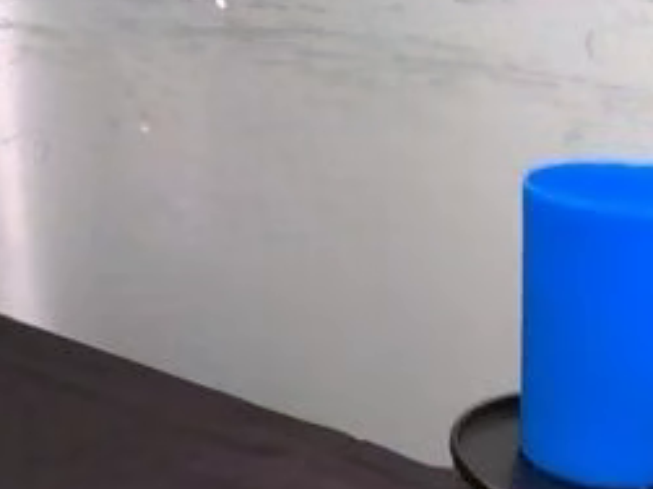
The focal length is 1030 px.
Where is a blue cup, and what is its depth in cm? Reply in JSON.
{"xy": [638, 248], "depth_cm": 25.1}
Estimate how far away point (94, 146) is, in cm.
98.3
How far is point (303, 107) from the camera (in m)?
0.82
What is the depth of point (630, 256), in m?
0.25
